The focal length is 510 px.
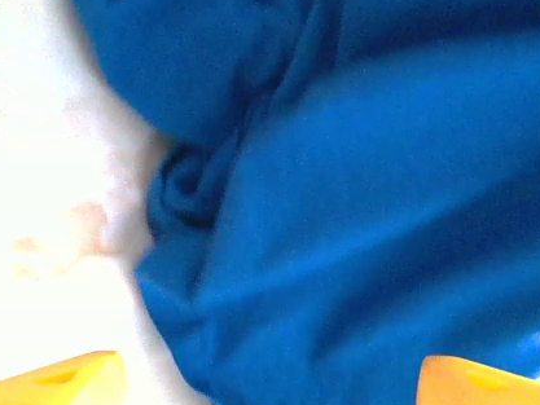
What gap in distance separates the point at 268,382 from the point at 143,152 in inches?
4.40

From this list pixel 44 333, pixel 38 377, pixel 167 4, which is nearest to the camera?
pixel 38 377

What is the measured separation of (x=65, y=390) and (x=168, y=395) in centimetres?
16.0

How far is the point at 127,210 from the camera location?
21.7cm

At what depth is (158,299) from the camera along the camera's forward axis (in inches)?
8.15

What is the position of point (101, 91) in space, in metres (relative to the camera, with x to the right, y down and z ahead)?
(-0.071, -0.047, 0.213)

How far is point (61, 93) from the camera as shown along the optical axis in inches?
7.88

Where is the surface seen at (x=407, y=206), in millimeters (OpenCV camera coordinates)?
(46, 1, 170)

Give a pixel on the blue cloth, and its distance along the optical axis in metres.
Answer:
[405, 190], 0.169 metres

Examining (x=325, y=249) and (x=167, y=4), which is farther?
(x=167, y=4)

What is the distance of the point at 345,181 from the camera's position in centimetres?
17.3

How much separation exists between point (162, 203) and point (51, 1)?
9.2 centimetres

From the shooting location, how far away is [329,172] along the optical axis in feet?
0.568

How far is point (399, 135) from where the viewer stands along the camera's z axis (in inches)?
6.41

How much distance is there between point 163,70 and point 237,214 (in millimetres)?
75

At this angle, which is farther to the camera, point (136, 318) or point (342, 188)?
point (136, 318)

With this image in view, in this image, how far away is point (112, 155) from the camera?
214 mm

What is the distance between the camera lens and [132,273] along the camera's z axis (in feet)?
0.710
